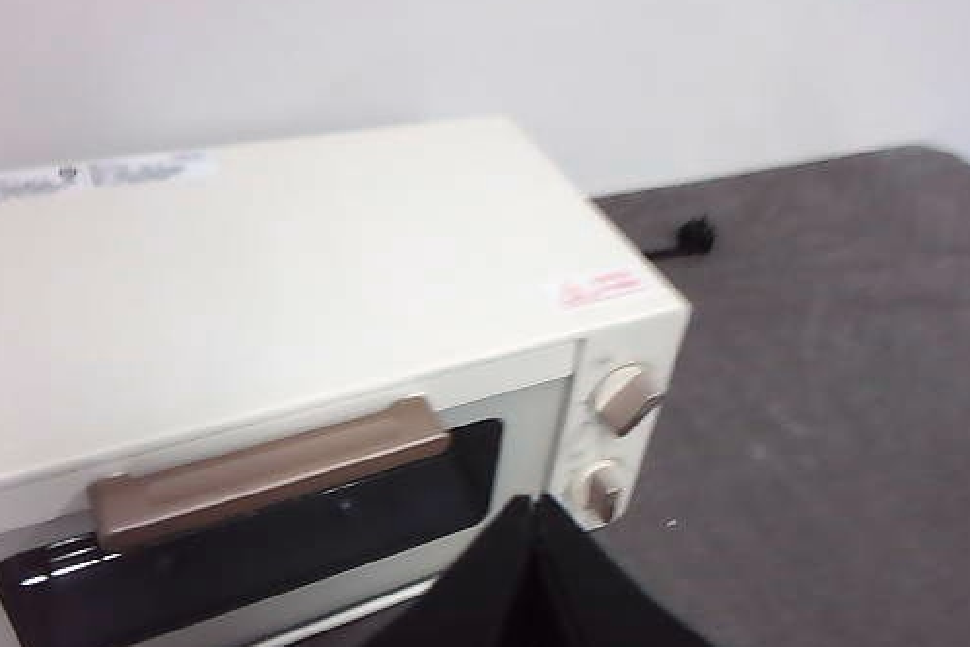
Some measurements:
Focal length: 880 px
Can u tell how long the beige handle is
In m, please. Based on the photo, the length of the beige handle is estimated at 0.132 meters.
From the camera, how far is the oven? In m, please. The oven is at a depth of 0.399 meters.
